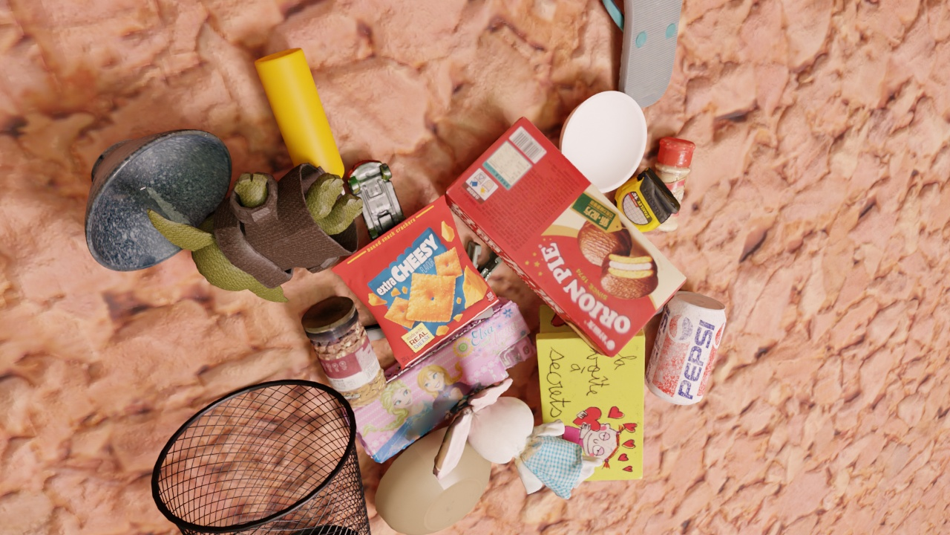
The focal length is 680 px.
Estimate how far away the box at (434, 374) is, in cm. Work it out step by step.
Opposite edges: (359, 439), (526, 323)
Real span ≈ 22.9 cm
Span in the image = √((526 − 359)² + (439 − 323)²) = 203 px
Distance = focal length × real span ÷ span in the image = 680 × 22.9 ÷ 203 = 76.7 cm
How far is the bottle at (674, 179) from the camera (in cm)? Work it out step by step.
Opposite edges: (679, 138), (660, 230)
Real span ≈ 11.3 cm
Span in the image = √((679 − 660)² + (230 − 138)²) = 94 px
Distance = focal length × real span ÷ span in the image = 680 × 11.3 ÷ 94 = 81.7 cm
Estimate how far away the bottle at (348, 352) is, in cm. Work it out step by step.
Opposite edges: (320, 300), (369, 402)
Real span ≈ 11.7 cm
Span in the image = √((369 − 320)² + (402 − 300)²) = 113 px
Distance = focal length × real span ÷ span in the image = 680 × 11.7 ÷ 113 = 70.4 cm
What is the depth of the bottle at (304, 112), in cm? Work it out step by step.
Opposite edges: (280, 51), (325, 172)
Real span ≈ 11.7 cm
Span in the image = √((325 − 280)² + (172 − 51)²) = 129 px
Distance = focal length × real span ÷ span in the image = 680 × 11.7 ÷ 129 = 61.7 cm
